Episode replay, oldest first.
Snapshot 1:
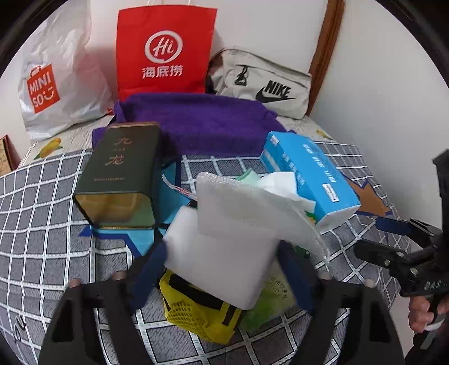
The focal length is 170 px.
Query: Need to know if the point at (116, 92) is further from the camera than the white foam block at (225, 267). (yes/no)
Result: Yes
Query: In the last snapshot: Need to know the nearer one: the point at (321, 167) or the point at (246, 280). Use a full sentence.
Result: Of the point at (246, 280) and the point at (321, 167), the one nearer the lens is the point at (246, 280).
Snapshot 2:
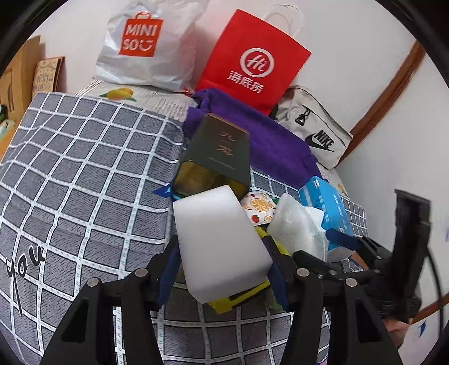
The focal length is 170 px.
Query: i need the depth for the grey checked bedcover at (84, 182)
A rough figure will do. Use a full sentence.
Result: In this image, the depth of the grey checked bedcover at (84, 182) is roughly 15 cm.
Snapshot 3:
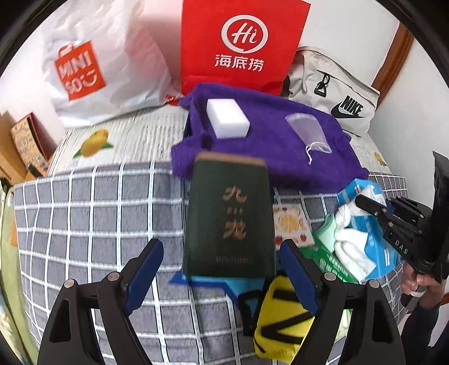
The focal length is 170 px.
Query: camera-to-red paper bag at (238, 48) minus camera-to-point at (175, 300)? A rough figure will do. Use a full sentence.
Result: The distance from the camera to the red paper bag at (238, 48) exceeds that to the point at (175, 300) by 8 cm.
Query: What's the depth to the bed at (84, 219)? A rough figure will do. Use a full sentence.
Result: From the viewpoint of this photo, the bed at (84, 219) is 17 cm away.
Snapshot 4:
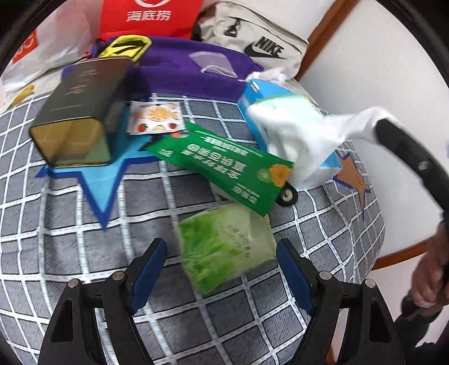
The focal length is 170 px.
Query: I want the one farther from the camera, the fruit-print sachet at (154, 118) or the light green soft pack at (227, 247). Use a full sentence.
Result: Between the light green soft pack at (227, 247) and the fruit-print sachet at (154, 118), the one that lies farther from the camera is the fruit-print sachet.
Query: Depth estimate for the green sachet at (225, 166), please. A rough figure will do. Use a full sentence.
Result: The depth at the green sachet at (225, 166) is 14 cm.
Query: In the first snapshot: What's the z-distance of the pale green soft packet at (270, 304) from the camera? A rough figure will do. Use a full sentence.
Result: From where the picture was taken, the pale green soft packet at (270, 304) is about 12 cm away.
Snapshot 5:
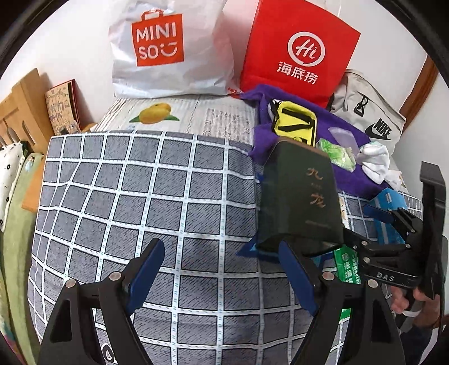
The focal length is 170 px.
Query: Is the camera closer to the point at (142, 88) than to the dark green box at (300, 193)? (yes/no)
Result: No
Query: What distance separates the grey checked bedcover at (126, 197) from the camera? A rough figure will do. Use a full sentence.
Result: The estimated depth of the grey checked bedcover at (126, 197) from the camera is 18 cm.
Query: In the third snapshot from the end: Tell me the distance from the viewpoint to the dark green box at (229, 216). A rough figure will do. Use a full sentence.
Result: The camera is separated from the dark green box at (229, 216) by 14 cm.
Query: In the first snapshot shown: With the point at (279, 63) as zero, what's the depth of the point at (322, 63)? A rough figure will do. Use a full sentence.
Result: The point at (322, 63) sits deeper in the scene than the point at (279, 63), by 9 cm.
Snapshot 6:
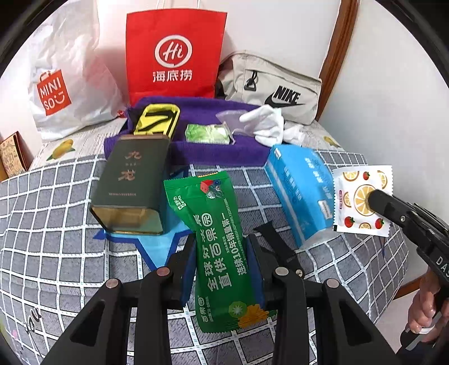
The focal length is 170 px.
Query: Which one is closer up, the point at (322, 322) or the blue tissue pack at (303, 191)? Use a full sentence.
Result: Comparing the point at (322, 322) and the blue tissue pack at (303, 191), the smaller distance from the camera belongs to the point at (322, 322).
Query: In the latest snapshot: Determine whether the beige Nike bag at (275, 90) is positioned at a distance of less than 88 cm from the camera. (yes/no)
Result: Yes
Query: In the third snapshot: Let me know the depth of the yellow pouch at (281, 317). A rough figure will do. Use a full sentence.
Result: Measured from the camera, the yellow pouch at (281, 317) is 14 cm away.
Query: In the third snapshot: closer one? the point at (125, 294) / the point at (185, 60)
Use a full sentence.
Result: Of the point at (125, 294) and the point at (185, 60), the camera is closer to the point at (125, 294).
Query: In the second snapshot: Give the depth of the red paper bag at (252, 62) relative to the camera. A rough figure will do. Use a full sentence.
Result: The red paper bag at (252, 62) appears at a camera distance of 33 cm.
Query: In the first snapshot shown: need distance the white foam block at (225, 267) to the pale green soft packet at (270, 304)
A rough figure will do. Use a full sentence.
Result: The pale green soft packet at (270, 304) lies at a distance from the white foam block at (225, 267) of about 6 cm.
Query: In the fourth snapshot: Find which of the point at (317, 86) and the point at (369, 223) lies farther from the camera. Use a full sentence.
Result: Between the point at (369, 223) and the point at (317, 86), the one that lies farther from the camera is the point at (317, 86).
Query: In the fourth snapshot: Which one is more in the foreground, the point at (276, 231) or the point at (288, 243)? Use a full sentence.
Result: For the point at (276, 231) versus the point at (288, 243), closer to the camera is the point at (288, 243).
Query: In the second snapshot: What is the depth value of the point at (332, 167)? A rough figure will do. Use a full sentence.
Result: The point at (332, 167) has a depth from the camera of 56 cm.
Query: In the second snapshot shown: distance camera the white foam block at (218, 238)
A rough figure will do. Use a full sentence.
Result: Along the camera's viewing axis, the white foam block at (218, 238) is 10 cm out.
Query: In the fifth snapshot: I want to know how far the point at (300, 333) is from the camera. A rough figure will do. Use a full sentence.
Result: The distance from the camera to the point at (300, 333) comes out to 13 cm.
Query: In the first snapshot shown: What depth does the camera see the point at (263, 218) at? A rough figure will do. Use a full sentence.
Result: Measured from the camera, the point at (263, 218) is 10 cm away.
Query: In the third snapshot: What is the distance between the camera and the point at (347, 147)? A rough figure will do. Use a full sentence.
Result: From where the picture was taken, the point at (347, 147) is about 29 cm away.
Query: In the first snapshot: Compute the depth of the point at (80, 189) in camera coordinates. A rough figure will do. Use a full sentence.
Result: The camera is separated from the point at (80, 189) by 11 cm.
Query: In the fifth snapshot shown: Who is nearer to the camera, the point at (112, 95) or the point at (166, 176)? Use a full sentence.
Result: Checking the point at (112, 95) against the point at (166, 176), the one with less depth is the point at (166, 176).
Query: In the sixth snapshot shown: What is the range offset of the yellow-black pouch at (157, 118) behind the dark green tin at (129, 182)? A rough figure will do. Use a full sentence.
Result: Relative to the dark green tin at (129, 182), the yellow-black pouch at (157, 118) is further back by 12 cm.
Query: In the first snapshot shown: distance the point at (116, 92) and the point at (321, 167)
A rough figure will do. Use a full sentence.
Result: The point at (116, 92) and the point at (321, 167) are 48 cm apart.
